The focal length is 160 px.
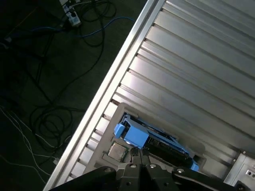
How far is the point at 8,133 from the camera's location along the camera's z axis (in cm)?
120.5

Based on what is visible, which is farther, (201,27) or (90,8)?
(90,8)

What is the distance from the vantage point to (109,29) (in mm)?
1169

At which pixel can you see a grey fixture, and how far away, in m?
(104, 137), 0.351 m

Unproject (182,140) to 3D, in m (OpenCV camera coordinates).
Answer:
(0.122, 0.097, 0.351)

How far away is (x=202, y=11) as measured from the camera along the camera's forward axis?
1.164ft

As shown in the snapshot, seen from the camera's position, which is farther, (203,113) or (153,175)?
(203,113)

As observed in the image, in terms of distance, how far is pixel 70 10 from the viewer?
45.12 inches

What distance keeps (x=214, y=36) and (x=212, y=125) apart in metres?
0.200

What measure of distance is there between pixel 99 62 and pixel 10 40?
0.535 m

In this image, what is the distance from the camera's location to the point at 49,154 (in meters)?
1.196

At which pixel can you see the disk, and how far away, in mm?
(159,140), 211 mm

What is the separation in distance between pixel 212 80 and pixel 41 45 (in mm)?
1203

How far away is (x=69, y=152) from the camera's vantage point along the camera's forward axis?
36.1 centimetres

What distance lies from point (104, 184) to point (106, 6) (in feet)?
4.288

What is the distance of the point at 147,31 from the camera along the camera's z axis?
1.174ft

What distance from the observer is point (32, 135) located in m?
1.199

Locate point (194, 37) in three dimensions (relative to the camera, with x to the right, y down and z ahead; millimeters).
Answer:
(151, -137, 355)

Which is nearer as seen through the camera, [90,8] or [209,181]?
[209,181]
